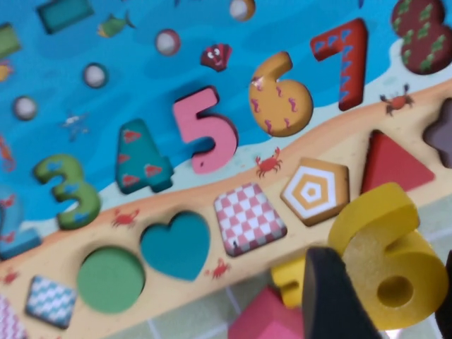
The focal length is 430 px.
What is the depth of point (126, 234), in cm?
22.3
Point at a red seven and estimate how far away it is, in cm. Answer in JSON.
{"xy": [344, 60], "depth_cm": 20.3}
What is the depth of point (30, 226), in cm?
22.2
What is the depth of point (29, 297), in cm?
23.1
